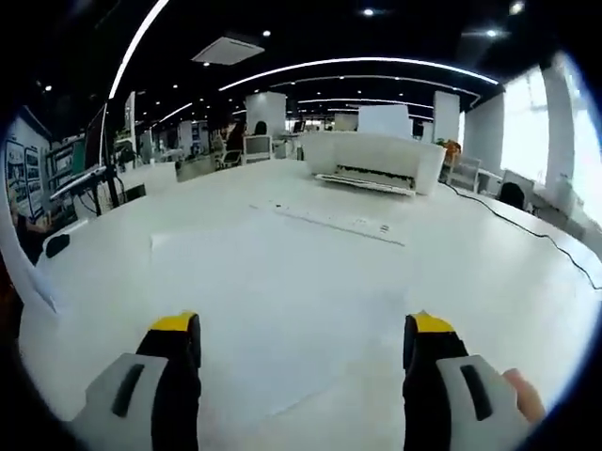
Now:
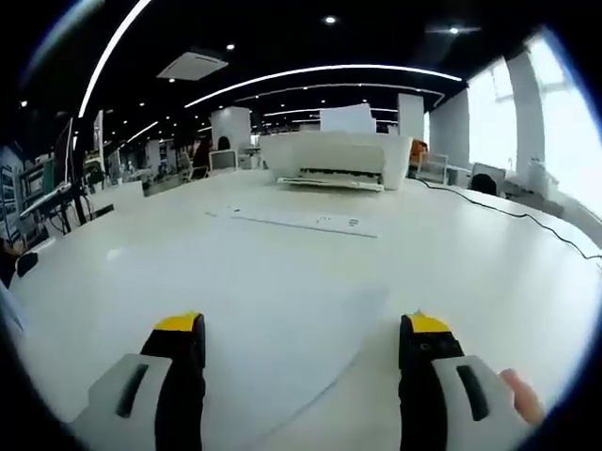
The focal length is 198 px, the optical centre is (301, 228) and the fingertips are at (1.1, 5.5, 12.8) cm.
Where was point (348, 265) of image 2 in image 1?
[375, 269]
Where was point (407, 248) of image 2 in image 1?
[429, 258]
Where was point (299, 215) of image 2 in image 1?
[332, 215]
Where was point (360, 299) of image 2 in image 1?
[380, 301]
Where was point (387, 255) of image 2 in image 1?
[409, 262]
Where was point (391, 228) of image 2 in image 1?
[419, 236]
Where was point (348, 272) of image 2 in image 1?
[374, 276]
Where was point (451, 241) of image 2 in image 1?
[470, 255]
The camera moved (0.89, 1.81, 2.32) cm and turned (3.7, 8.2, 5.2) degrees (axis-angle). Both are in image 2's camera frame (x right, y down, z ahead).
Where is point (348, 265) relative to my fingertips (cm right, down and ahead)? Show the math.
Match in image 1: (375, 269)
Lens distortion: too large to triangulate
Depth by eye ≈ 18.3 cm
Right of the camera ≈ 4.5 cm
Down from the camera ≈ 3.6 cm
Offset = (right, down, depth) - fingertips = (4.5, 3.6, 18.3) - (1.1, 5.5, 12.8) = (3.4, -1.9, 5.5) cm
Between the fingers? no
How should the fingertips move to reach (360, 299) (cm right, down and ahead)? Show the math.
Match in image 1: (380, 301)
Lens distortion: small
Corrected for the turn = (380, 301) rotated by (-3.7, -8.2, -5.2) degrees = (357, 306)
Parallax in y = 306 - 299 = 7 px, too small to triangulate
Depth by eye ≈ 13.9 cm
Right of the camera ≈ 4.5 cm
Down from the camera ≈ 5.4 cm
Offset = (right, down, depth) - fingertips = (4.5, 5.4, 13.9) - (1.1, 5.5, 12.8) = (3.4, -0.1, 1.1) cm
Between the fingers? maybe
